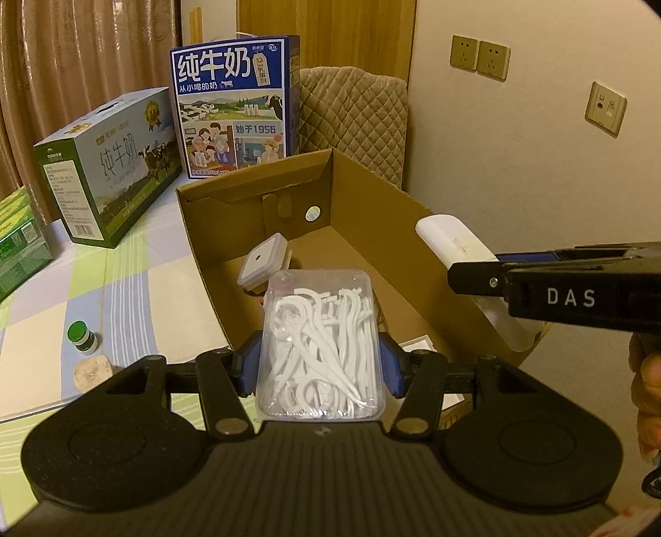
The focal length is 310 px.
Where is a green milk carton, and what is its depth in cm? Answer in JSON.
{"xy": [107, 165], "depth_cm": 38.1}
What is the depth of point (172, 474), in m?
0.04
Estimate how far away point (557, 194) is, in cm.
54.4
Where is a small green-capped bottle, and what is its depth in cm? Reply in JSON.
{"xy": [82, 336], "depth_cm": 27.4}
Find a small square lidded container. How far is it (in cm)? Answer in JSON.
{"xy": [262, 264], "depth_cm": 34.6}
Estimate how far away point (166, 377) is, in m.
0.08
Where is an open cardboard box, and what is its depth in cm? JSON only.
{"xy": [363, 198], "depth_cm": 37.8}
